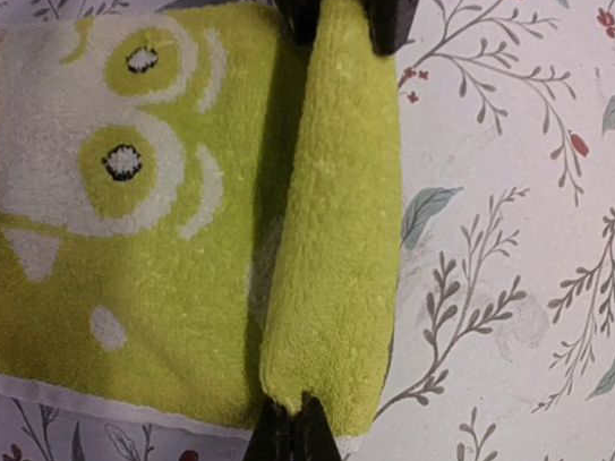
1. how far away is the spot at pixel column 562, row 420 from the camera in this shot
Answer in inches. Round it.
about 4 inches
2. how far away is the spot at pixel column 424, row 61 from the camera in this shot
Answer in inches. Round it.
about 5 inches
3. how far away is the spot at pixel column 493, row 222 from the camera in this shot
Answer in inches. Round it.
about 5 inches
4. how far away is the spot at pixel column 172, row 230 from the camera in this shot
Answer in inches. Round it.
about 4 inches
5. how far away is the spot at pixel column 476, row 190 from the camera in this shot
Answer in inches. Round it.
about 5 inches
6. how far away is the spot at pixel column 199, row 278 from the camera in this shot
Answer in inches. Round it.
about 4 inches
